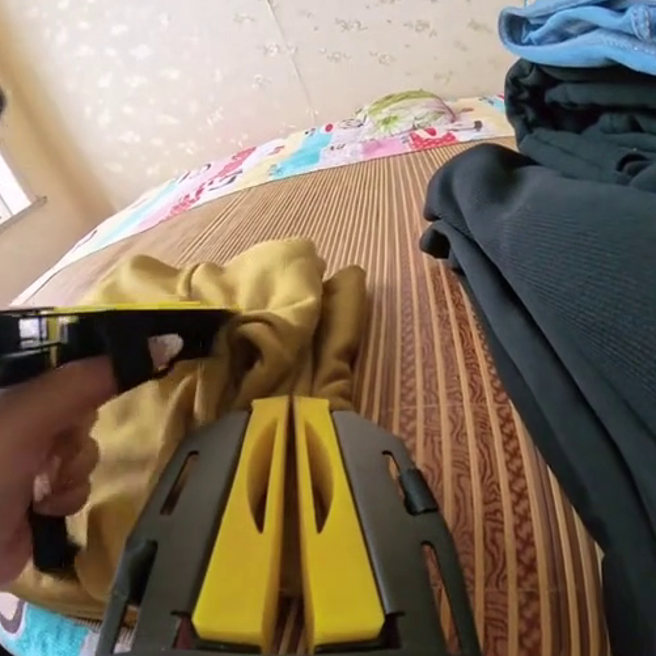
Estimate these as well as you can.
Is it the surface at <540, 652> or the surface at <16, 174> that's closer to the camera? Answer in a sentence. Between the surface at <540, 652> and the surface at <16, 174>, the one closer to the camera is the surface at <540, 652>.
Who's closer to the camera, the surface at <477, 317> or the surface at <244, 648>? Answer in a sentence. Between the surface at <477, 317> and the surface at <244, 648>, the one that comes first in depth is the surface at <244, 648>.
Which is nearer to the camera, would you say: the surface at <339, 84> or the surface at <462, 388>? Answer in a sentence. Between the surface at <339, 84> and the surface at <462, 388>, the one closer to the camera is the surface at <462, 388>.
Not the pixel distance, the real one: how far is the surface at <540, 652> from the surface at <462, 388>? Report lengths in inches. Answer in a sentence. The Euclidean distance from the surface at <540, 652> to the surface at <462, 388> measures 5 inches.
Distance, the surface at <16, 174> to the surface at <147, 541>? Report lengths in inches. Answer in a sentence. From the surface at <16, 174> to the surface at <147, 541> it is 85 inches.
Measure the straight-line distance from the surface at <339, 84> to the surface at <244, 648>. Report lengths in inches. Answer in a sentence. The segment joining the surface at <339, 84> and the surface at <244, 648> has a length of 64 inches.
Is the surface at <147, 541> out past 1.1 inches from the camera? Yes
